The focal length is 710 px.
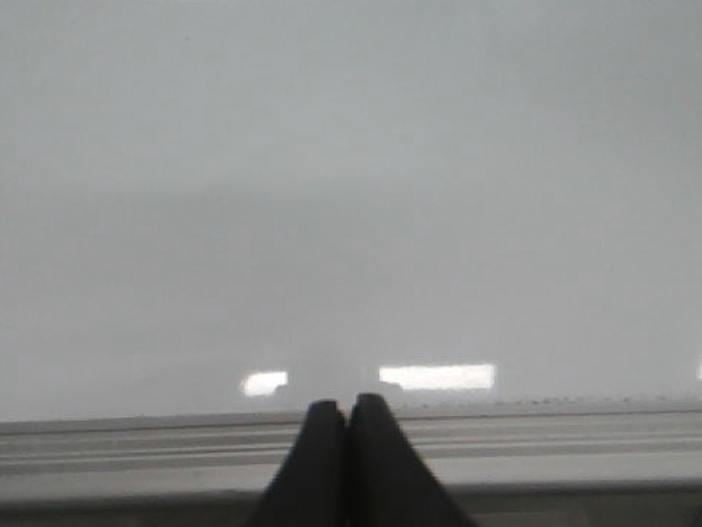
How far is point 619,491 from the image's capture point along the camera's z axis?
16.7 centimetres

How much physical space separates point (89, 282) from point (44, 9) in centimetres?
7.1

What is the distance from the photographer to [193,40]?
0.610ft

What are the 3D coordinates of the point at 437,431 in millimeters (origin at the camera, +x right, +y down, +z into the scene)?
(20, 40, 171)

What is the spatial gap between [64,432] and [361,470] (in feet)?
0.343

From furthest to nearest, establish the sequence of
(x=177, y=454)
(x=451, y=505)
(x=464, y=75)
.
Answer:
(x=464, y=75), (x=177, y=454), (x=451, y=505)

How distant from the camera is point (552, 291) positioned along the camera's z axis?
18.4 centimetres

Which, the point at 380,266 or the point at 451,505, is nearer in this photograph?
the point at 451,505

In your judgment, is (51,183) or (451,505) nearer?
(451,505)

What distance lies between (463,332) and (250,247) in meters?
0.059

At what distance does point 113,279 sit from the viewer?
18.1 centimetres

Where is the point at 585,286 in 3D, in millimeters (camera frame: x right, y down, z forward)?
(61, 6, 185)

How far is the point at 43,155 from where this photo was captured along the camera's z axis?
0.598ft

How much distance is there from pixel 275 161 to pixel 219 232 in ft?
0.077

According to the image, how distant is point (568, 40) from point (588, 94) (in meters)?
0.015

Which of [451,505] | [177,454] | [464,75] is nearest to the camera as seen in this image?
[451,505]

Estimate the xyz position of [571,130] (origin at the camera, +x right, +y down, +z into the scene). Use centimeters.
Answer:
(5.8, -3.5, 18.8)

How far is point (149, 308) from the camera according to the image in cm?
18.1

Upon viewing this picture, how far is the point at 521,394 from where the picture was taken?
0.587 ft

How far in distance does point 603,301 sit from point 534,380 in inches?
1.08

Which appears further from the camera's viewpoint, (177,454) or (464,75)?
(464,75)

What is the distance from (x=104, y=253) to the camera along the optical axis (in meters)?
0.182

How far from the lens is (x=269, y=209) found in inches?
7.27
